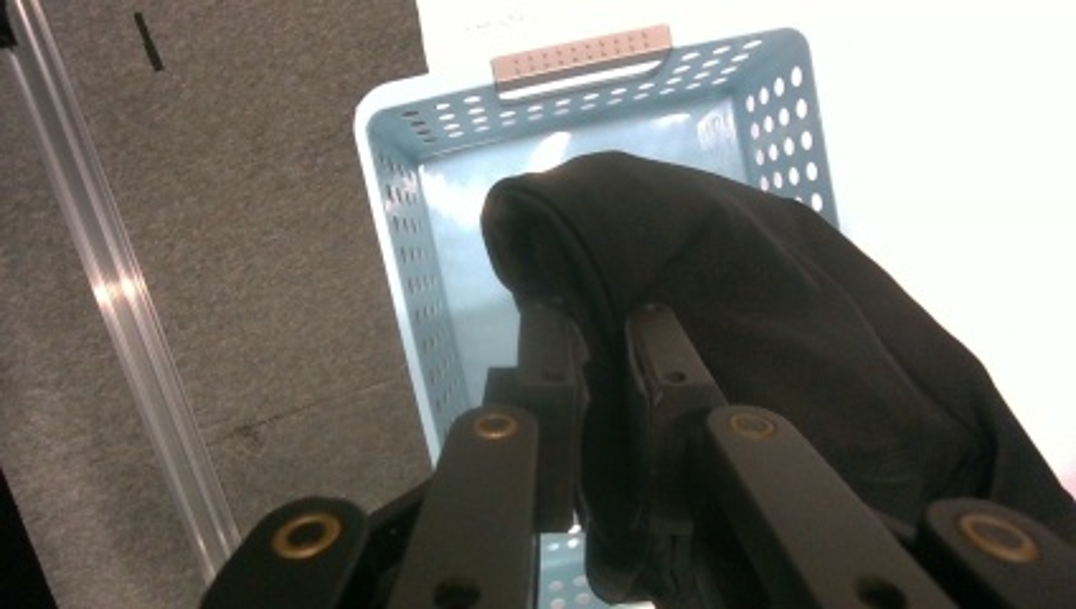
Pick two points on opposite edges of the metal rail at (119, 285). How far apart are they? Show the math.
Physical size ≈ 8.3 cm
Edges: (95, 295), (143, 277)
Size in pixels = √((143 − 95)² + (295 − 277)²) = 51 px
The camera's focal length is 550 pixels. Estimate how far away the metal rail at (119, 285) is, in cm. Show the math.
Distance = focal length × physical size ÷ size in pixels = 550 × 8.3 ÷ 51 = 89.5 cm
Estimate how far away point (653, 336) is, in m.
0.095
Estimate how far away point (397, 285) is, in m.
0.245
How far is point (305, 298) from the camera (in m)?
0.968
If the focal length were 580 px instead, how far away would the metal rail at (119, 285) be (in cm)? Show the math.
Distance = focal length × physical size ÷ size in pixels = 580 × 8.3 ÷ 51 = 94.4 cm
